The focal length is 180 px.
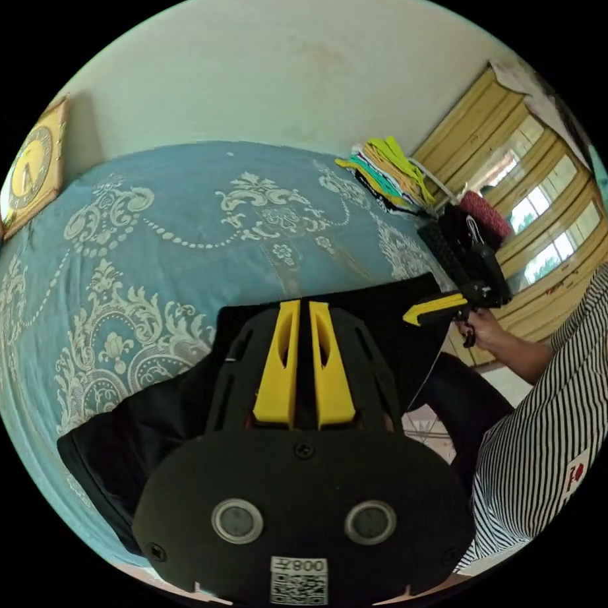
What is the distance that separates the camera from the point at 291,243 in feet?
1.465

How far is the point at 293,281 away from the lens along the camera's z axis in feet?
1.293

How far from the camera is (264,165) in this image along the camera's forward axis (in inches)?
22.77

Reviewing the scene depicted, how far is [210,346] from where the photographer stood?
0.897 ft

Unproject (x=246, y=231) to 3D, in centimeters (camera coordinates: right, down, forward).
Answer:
(-13.6, -17.5, 41.3)

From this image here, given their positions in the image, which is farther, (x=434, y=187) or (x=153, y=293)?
(x=434, y=187)

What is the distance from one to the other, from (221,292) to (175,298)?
86 millimetres

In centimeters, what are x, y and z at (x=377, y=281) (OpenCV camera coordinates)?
(21.0, -6.6, 50.3)

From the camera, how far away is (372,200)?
816mm

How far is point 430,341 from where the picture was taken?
46.6 centimetres

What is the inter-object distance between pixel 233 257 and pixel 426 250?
35.75 inches

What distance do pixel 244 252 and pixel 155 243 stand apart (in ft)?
0.662

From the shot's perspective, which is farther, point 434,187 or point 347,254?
point 434,187

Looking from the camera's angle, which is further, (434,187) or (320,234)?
(434,187)

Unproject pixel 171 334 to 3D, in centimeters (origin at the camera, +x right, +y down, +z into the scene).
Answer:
(-21.8, 4.9, 25.7)

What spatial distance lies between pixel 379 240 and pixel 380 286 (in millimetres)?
238

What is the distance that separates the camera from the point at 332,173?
0.795 m

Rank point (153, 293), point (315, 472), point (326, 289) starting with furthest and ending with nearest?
point (326, 289) → point (153, 293) → point (315, 472)

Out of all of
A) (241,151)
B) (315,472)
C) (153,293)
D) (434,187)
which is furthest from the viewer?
(434,187)

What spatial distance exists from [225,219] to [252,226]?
0.231 ft

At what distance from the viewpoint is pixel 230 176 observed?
48.0 cm

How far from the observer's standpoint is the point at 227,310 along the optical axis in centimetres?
29.7

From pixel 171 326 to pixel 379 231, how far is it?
0.737m
